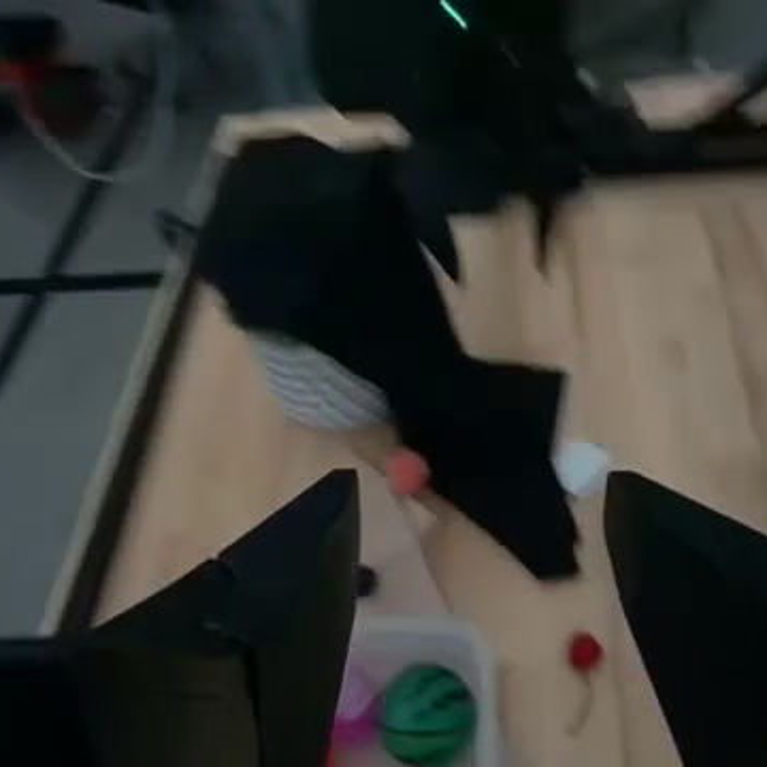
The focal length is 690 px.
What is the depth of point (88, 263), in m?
2.185
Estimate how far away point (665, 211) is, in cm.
74.2
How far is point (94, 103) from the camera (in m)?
2.787
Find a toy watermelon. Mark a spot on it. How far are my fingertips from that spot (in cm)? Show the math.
Where the fingertips would meet: pixel (489, 510), depth ≈ 11.0 cm
Toy watermelon: pixel (427, 699), depth ≈ 41.9 cm
Forward = object depth - fingertip depth = 41.9 - 11.0 = 30.9 cm
Right of the fingertips ≈ -0.9 cm
Down from the fingertips ≈ 17.0 cm
Total distance = √(forward² + right² + down²) = √(30.9² + (-0.9)² + 17.0²) = 35.3 cm
